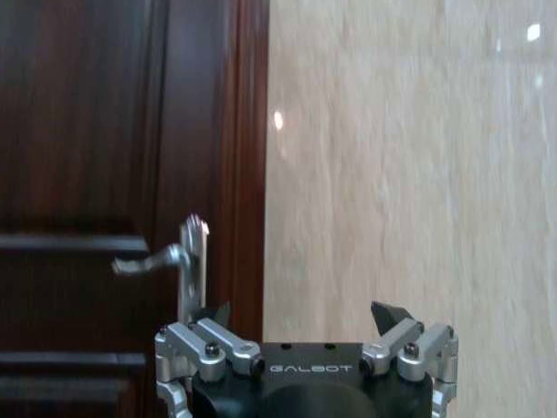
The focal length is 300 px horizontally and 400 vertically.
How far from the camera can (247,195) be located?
328mm

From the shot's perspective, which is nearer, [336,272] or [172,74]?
[336,272]

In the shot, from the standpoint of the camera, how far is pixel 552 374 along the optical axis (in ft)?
1.039

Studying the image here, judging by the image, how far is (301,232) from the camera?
0.342 metres

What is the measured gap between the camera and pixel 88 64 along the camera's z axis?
0.475 m

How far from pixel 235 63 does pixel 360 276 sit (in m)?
0.237

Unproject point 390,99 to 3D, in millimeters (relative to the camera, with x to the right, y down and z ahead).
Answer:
(135, -100, 354)

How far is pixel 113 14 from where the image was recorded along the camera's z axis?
0.482 metres

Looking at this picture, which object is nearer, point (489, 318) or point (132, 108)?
point (489, 318)

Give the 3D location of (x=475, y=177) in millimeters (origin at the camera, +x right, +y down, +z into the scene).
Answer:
(232, -28, 341)

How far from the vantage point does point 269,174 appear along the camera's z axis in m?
0.350

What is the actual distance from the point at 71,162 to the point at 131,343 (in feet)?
0.744

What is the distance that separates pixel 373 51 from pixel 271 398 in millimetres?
343

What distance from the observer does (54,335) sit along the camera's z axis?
1.408 ft

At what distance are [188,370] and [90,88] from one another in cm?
45.5

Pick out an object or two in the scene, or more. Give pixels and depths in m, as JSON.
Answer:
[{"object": "handle", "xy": [173, 256], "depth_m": 0.420}]

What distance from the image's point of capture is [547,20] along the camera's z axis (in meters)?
0.358
